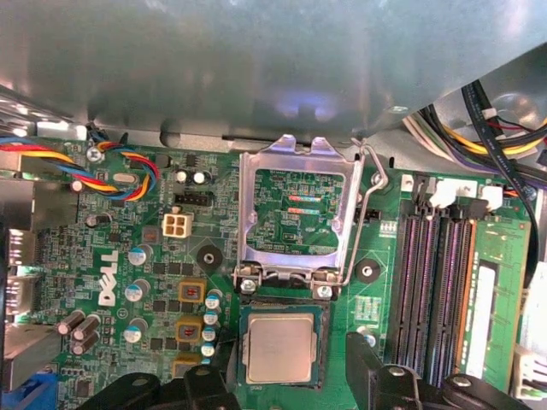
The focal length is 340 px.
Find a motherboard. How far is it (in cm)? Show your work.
Location: (141, 284)
Endpoints: (16, 278), (522, 278)
Apparent size = 522 - 16 = 506 px
Real size ≈ 21.5 cm
Distance from the camera = focal length × real size / apparent size = 340 × 21.5 / 506 = 14.4 cm
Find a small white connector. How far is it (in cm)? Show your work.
Location: (492, 194)
Endpoints: (491, 185), (491, 210)
Apparent size = 210 - 185 = 25 px
Real size ≈ 1.1 cm
Distance from the camera = focal length × real size / apparent size = 340 × 1.1 / 25 = 15.0 cm
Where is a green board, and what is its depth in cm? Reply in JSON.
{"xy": [73, 249], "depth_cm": 15.9}
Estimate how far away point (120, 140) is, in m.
0.165
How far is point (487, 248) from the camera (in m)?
0.145
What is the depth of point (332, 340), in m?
0.165
